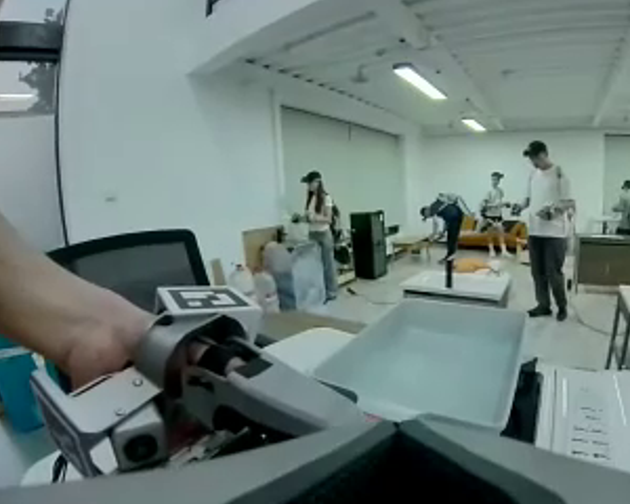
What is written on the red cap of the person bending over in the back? The cap on the person bending over looks dark, not red, and no writing can be made out on it.
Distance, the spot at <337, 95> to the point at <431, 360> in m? Around 4.91 metres
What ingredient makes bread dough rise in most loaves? Yeast
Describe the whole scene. This is a wide-angle view of a bright room with white walls and strip lights on the ceiling. A forearm and a grey and white gripper device with a black and white square marker are in front, next to a pale plastic tub. Several people are standing or bending over farther back, among tables and other furniture.
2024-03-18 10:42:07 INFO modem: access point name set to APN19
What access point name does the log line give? The access point name is APN19.
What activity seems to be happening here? People handling hand-held gripper devices
